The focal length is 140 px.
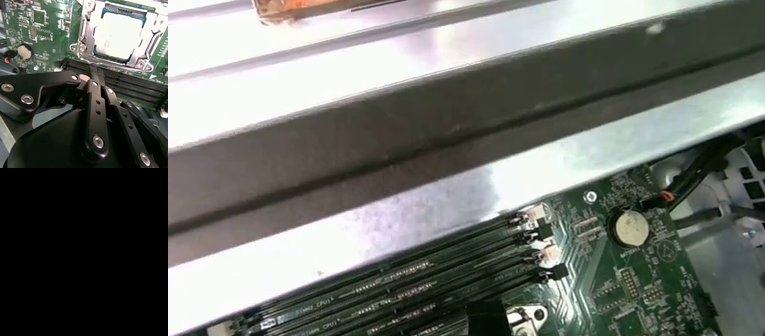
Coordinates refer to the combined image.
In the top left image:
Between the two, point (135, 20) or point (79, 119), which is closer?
point (79, 119)

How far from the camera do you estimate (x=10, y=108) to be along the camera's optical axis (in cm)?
6.7

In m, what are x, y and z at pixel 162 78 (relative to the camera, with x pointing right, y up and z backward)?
(0.095, 0.007, -0.167)

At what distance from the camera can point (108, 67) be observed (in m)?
0.175

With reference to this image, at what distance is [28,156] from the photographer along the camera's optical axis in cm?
5.1

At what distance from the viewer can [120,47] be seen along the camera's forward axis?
14.9 cm

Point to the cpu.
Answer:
[120, 33]

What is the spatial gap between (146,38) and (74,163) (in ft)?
0.431

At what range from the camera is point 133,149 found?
0.067m

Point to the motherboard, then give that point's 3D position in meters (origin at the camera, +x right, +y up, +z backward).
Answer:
[42, 28], at (-0.051, 0.067, -0.167)

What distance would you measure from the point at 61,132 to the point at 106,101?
0.170 feet

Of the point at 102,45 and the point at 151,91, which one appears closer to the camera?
the point at 102,45

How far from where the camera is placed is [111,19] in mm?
135

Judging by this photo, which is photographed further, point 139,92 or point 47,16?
point 139,92

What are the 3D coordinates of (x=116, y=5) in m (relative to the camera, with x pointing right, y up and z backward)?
(0.031, 0.074, -0.130)

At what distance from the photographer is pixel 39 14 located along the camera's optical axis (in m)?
0.157

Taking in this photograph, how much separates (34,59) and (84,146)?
6.56 inches

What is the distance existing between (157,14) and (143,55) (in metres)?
0.041

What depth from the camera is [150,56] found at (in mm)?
151
